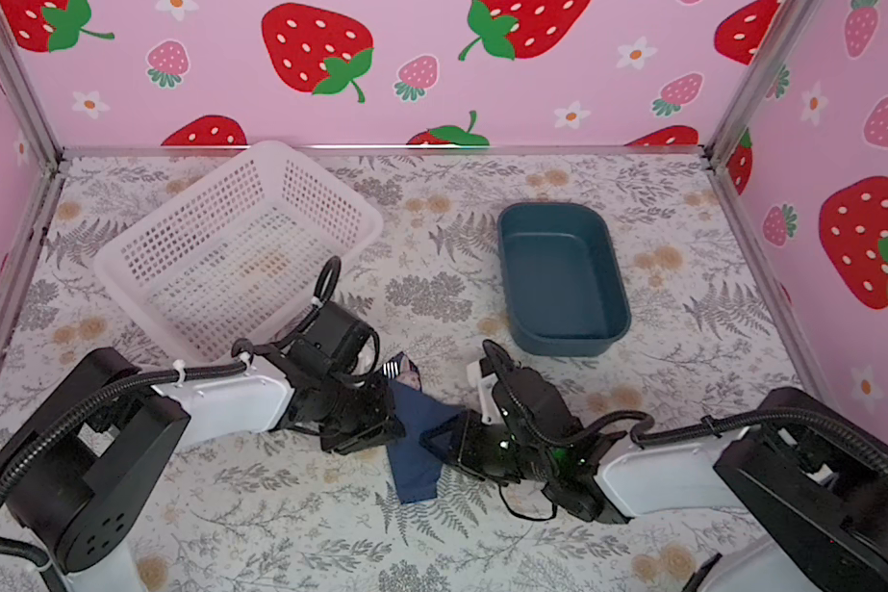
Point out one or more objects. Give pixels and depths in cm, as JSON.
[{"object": "white perforated plastic basket", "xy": [228, 264], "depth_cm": 107.9}, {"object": "teal plastic tray", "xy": [559, 266], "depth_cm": 108.4}]
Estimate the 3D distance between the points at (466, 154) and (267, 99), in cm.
36.2
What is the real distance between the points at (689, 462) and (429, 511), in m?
0.379
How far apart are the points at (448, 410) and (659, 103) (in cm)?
67.8
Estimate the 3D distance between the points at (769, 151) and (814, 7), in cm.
25.6
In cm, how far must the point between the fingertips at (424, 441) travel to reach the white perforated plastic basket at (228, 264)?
39.8
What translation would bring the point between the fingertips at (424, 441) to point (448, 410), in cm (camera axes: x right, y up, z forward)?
3.4, 3.4, 2.2
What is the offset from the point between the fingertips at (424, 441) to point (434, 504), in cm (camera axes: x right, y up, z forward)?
0.7, -6.3, -4.5
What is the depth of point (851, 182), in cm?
95.1
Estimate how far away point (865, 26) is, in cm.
93.4
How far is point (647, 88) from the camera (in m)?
1.186
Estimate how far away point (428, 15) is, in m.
1.091
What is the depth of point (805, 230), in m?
1.058
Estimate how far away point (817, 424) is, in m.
0.502
